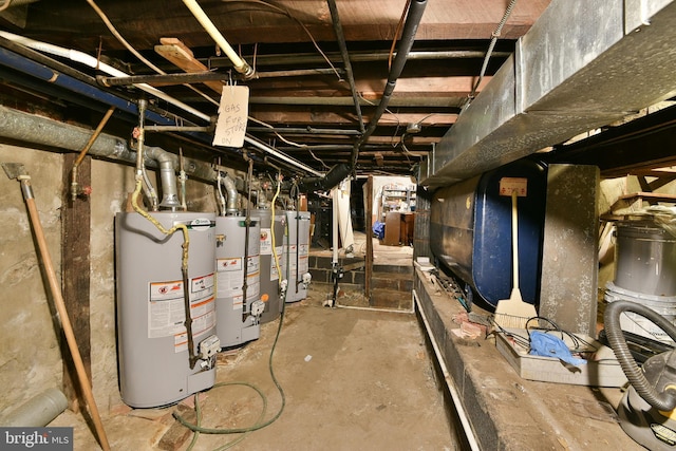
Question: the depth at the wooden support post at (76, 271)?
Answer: Its depth is about 1.82 metres.

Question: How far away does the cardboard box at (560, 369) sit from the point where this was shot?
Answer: Estimated at 1.55 metres.

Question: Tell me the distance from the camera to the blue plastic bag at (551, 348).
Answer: Estimated at 1.60 metres.

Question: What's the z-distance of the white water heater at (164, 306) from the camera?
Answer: Around 1.88 metres.

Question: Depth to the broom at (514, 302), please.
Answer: About 2.10 metres.

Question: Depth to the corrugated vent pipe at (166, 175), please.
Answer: Roughly 2.06 metres.

